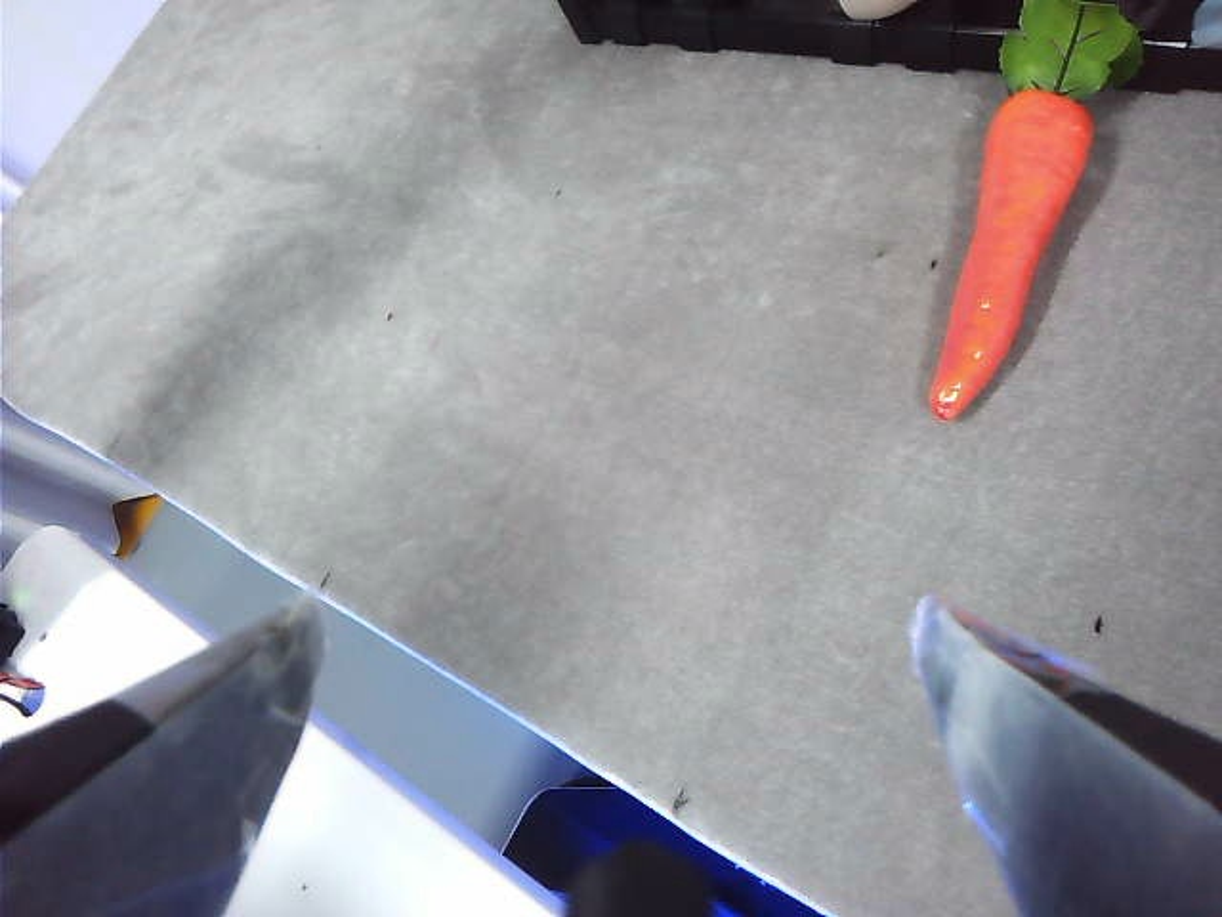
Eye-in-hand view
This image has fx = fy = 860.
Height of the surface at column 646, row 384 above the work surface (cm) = 0.0
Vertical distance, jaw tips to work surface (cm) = 21.3
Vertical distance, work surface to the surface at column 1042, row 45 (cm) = 4.7
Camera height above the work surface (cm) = 33.5
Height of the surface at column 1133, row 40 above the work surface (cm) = 4.0
